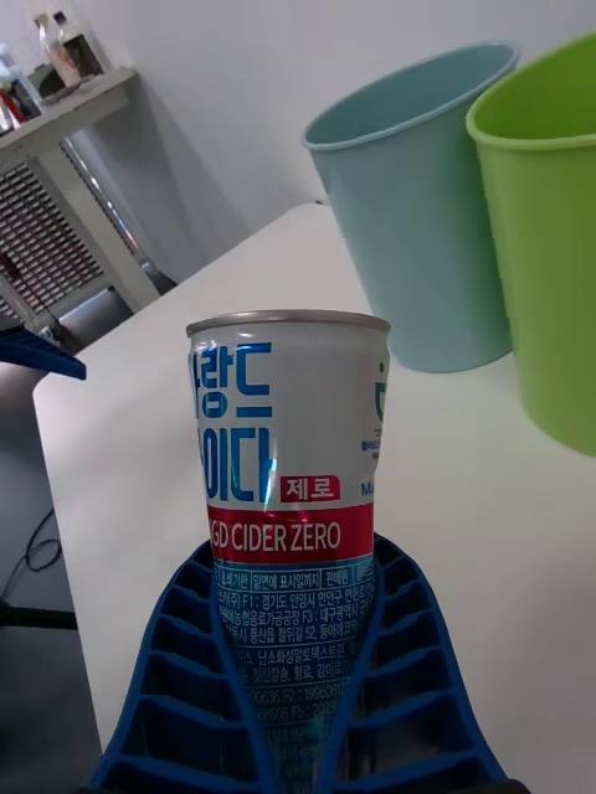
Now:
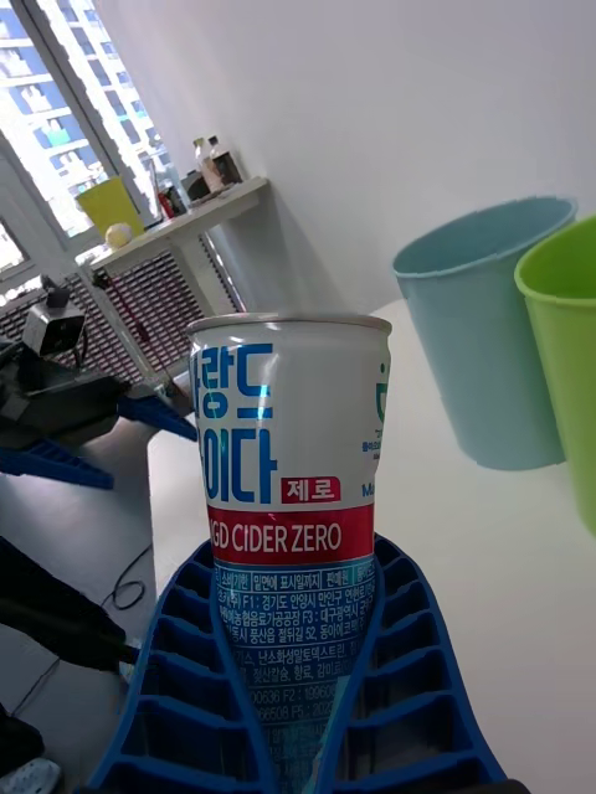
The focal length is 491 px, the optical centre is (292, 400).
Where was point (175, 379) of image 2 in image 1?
[61, 319]
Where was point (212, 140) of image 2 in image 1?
[59, 18]
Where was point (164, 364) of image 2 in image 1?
[45, 303]
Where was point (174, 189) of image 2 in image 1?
[19, 83]
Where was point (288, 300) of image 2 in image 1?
[177, 219]
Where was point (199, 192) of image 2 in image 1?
[51, 87]
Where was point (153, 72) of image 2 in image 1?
out of view
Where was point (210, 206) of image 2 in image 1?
[68, 105]
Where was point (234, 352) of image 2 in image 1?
moved
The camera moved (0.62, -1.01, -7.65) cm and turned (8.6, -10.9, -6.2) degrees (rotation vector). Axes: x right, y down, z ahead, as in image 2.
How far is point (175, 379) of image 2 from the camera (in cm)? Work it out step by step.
Match in image 1: (61, 319)
Lens distortion: small
Corrected for the turn = (61, 319) rotated by (-8.6, 10.9, 6.2) degrees = (175, 379)
Shift in x = 175 − 175 = 0 px, too small to triangulate
Depth by eye ≈ 374.6 cm
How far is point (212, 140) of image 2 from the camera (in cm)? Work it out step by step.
Match in image 1: (59, 18)
Lens distortion: too large to triangulate
Depth by eye ≈ 171.5 cm
